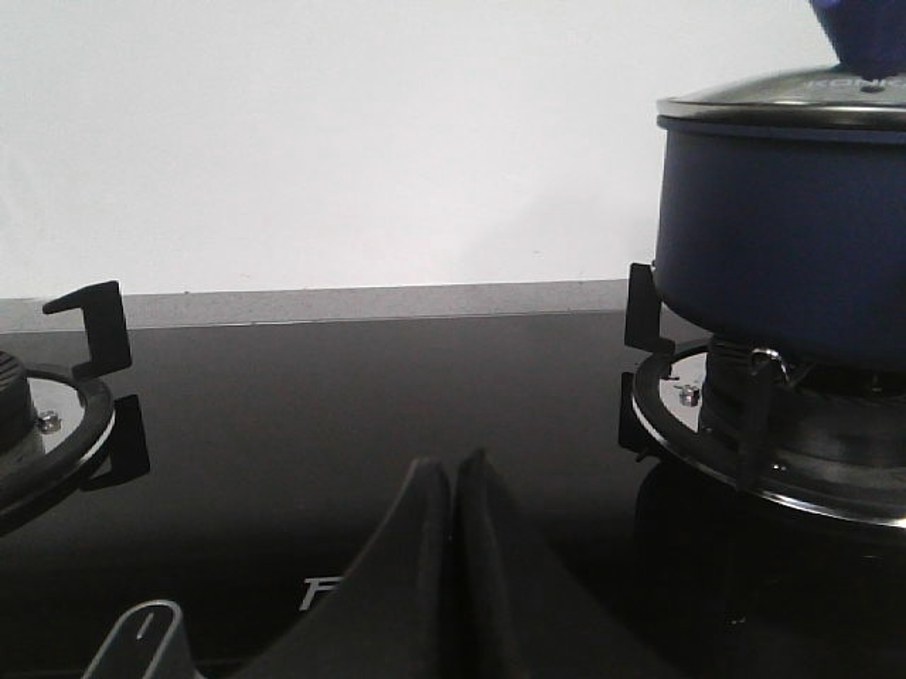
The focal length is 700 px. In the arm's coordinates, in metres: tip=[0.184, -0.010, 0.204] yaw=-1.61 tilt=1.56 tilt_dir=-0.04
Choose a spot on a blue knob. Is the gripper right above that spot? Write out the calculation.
Blue knob: pixel (864, 34)
Going straight down, the gripper lands: below the image
Offset right in the image: about 0.164 m
Offset up in the image: about 0.192 m
Image right, in the arm's axes = (cos(yaw), sin(yaw)) = (cos(-1.61), sin(-1.61)) = (-0.039, -0.999)
Image up, in the arm's axes = (-sin(yaw), cos(yaw)) = (0.999, -0.039)
Move = offset right * image right + offset up * image up = 0.164 * (-0.039, -0.999) + 0.192 * (0.999, -0.039) = (0.185, -0.171) m
Goal = tip + move = (0.184, -0.010) + (0.185, -0.171) = (0.369, -0.181) m
Length of the move = sqrt(0.185^2 + (-0.171)^2) = 0.252 m
Lined up (within 0.02 m)? 0.252 >= 0.02, so no
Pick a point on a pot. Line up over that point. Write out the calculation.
Pot: pixel (786, 241)
Going straight down, the gripper lands: below the image
Offset right in the image: about 0.121 m
Offset up in the image: about 0.144 m
Image right, in the arm's axes = (cos(yaw), sin(yaw)) = (cos(-1.61), sin(-1.61)) = (-0.039, -0.999)
Image up, in the arm's axes = (-sin(yaw), cos(yaw)) = (0.999, -0.039)
Move = offset right * image right + offset up * image up = 0.121 * (-0.039, -0.999) + 0.144 * (0.999, -0.039) = (0.139, -0.126) m
Goal = tip + move = (0.184, -0.010) + (0.139, -0.126) = (0.323, -0.136) m
Length of the move = sqrt(0.139^2 + (-0.126)^2) = 0.188 m
Lined up before moving (within 0.02 m)? 0.188 >= 0.02, so no
